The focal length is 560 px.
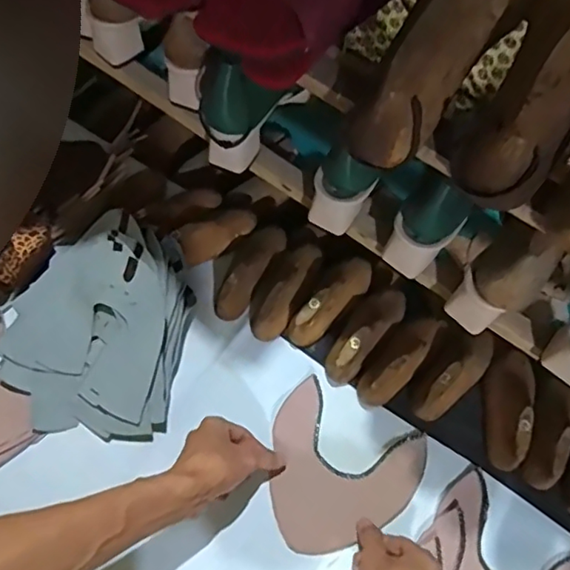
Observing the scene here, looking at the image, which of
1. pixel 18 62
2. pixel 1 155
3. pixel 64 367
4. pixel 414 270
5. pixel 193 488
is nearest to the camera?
pixel 193 488

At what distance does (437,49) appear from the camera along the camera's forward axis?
1.227 feet

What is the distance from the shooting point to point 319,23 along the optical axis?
40.5 cm

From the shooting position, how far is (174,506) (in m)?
0.470

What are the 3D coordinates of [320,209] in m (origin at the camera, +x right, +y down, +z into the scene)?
(0.037, -0.079, 0.585)

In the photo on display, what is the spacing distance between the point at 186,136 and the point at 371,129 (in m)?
0.528

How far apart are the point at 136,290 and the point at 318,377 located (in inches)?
9.07

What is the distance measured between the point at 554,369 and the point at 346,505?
25.4 cm

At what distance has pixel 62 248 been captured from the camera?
697mm

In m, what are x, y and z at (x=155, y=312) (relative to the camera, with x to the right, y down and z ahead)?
(-0.138, 0.030, 0.600)

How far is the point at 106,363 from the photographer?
0.628m

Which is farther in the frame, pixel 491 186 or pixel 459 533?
pixel 459 533

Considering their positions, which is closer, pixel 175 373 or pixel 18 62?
pixel 175 373

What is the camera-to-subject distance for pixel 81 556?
0.403 m

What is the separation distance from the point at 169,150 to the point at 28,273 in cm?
29.4

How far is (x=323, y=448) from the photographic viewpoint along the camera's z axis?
0.624 meters

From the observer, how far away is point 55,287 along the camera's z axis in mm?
659

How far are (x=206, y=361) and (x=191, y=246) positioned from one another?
14.1 centimetres

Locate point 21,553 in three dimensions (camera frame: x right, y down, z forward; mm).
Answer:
(-173, 176, 369)

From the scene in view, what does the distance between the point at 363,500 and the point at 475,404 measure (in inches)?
6.47

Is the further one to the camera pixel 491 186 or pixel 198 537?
pixel 198 537

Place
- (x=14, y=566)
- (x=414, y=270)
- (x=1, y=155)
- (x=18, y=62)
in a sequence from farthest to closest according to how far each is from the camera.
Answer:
(x=1, y=155), (x=18, y=62), (x=414, y=270), (x=14, y=566)

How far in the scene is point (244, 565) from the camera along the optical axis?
0.579 m
